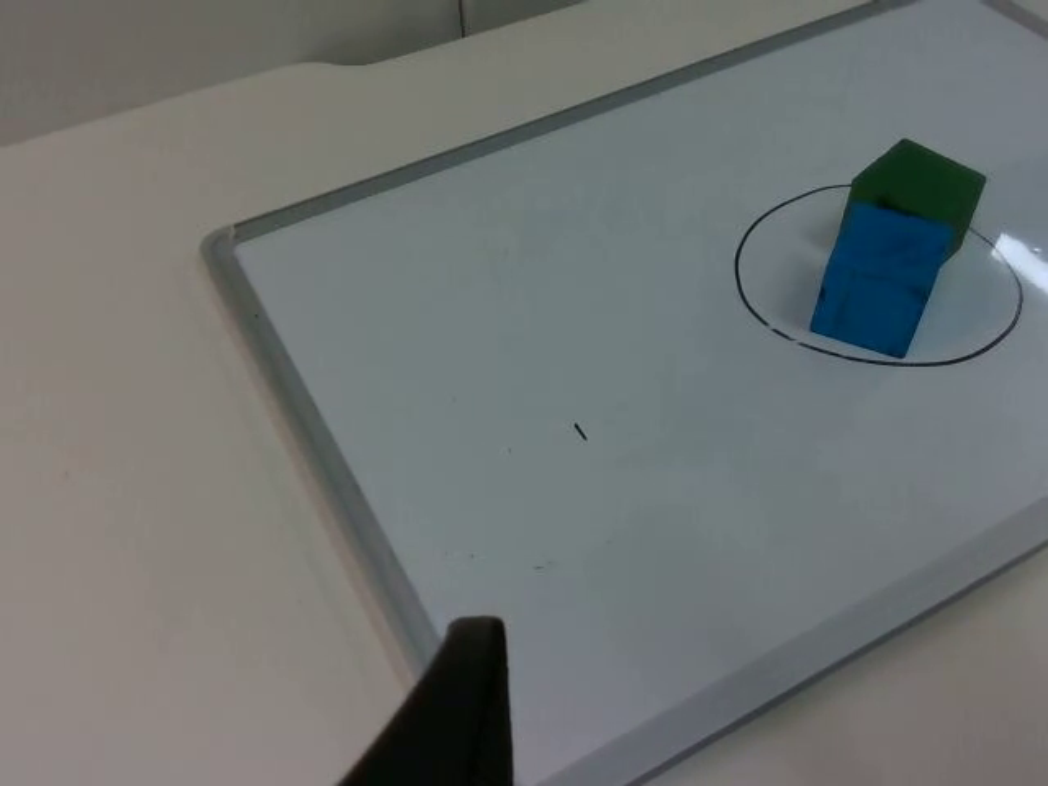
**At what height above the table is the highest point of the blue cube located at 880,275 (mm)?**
56mm

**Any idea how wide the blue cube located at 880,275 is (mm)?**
48mm

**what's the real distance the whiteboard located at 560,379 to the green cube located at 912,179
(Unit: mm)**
207mm

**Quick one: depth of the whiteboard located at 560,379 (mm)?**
508mm

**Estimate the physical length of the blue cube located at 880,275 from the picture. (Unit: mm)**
67mm

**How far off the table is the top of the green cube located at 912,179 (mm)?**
56mm

